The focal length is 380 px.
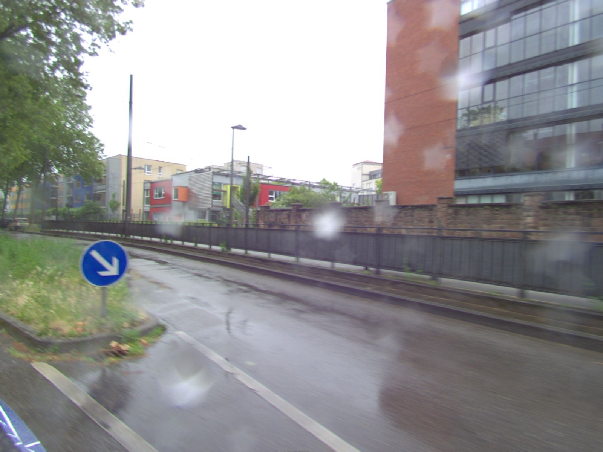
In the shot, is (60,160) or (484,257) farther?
(60,160)

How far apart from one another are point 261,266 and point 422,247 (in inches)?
168

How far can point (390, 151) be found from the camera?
27584mm

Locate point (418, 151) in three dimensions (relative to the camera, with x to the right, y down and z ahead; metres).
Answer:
(8.08, -5.00, 25.87)

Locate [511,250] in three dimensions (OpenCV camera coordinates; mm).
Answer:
(3199, 363, 5737)

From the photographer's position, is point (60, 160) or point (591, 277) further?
point (60, 160)

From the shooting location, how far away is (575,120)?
762 inches

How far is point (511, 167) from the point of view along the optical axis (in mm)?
25735

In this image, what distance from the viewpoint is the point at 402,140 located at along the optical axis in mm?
26924

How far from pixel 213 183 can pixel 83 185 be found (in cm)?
4464

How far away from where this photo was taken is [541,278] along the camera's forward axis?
5.73 metres

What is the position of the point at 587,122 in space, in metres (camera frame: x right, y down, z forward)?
(16.31, -5.72, 21.51)

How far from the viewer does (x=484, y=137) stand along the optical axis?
2253 centimetres

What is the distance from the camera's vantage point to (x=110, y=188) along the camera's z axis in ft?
209

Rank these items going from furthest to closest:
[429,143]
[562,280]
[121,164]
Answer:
1. [121,164]
2. [429,143]
3. [562,280]

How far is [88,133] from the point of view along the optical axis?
138 ft

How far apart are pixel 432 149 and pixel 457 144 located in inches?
69.2

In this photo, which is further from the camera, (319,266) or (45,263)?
(319,266)

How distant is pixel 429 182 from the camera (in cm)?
2525

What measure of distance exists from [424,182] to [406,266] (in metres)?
19.7

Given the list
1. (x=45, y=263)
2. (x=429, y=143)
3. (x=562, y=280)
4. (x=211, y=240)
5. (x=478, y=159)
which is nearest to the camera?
(x=562, y=280)

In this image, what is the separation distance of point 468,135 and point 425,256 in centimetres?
1906

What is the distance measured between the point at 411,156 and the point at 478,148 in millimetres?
4668
